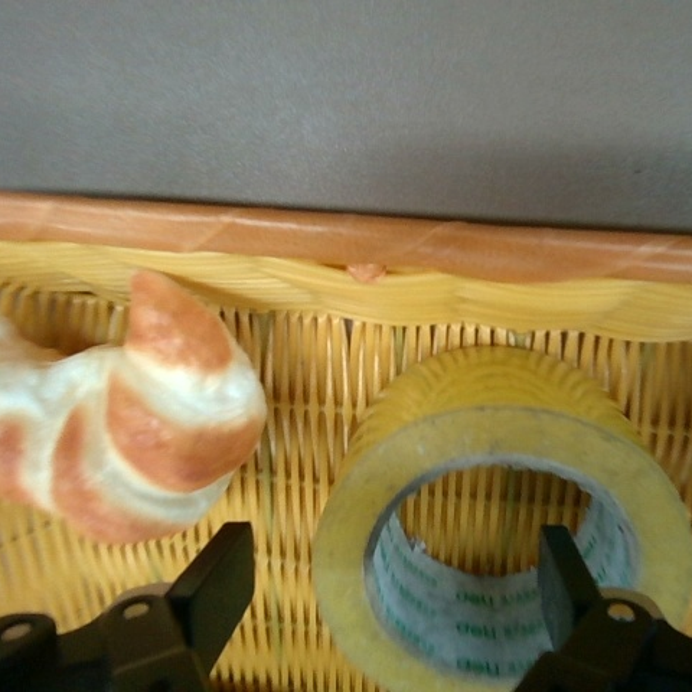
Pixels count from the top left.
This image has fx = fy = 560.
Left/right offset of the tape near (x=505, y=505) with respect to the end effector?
Around 0.039 metres right.
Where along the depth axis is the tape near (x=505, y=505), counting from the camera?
That's 0.214 metres.
